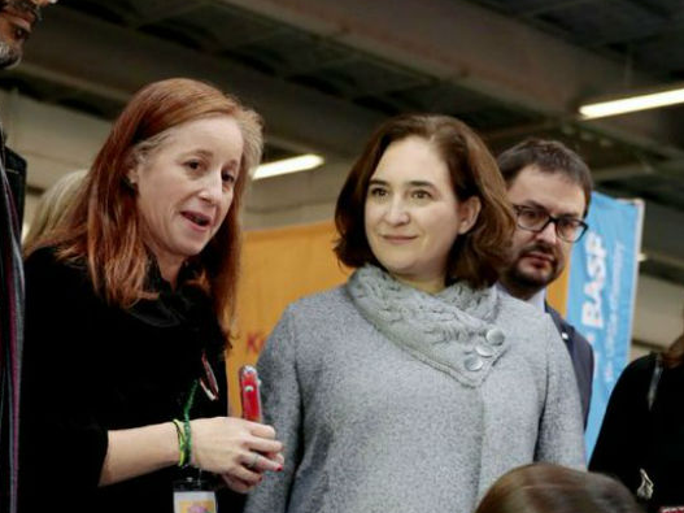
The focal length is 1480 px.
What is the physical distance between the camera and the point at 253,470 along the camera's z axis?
7.31 ft

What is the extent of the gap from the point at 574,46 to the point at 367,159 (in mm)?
6975

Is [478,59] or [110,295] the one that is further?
[478,59]

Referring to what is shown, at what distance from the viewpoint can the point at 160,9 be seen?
8918mm

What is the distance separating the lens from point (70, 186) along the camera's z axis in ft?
9.01

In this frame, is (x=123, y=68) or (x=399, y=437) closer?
(x=399, y=437)

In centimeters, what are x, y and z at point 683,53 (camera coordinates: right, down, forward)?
(214, -127, 926)

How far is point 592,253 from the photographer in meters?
5.98

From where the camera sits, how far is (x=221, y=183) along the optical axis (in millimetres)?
2429

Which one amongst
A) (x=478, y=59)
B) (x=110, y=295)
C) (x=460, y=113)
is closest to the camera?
(x=110, y=295)

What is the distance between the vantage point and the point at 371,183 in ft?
8.36

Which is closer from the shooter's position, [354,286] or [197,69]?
[354,286]

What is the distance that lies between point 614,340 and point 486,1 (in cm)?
318

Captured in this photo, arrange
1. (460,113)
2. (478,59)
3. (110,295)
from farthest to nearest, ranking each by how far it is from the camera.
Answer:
(460,113) → (478,59) → (110,295)

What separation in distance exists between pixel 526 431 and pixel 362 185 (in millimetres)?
507

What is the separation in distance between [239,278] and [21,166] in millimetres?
422

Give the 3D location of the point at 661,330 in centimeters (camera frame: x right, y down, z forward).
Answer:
(335, 78, 1543)

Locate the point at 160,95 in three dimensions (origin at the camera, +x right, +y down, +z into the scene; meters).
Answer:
(-0.30, -0.26, 2.43)

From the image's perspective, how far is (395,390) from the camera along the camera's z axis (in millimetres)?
2379

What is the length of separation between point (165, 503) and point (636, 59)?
7.72 meters

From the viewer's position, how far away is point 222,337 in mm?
2461

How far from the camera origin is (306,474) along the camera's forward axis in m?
2.40

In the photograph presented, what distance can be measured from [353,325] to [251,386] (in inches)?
9.3
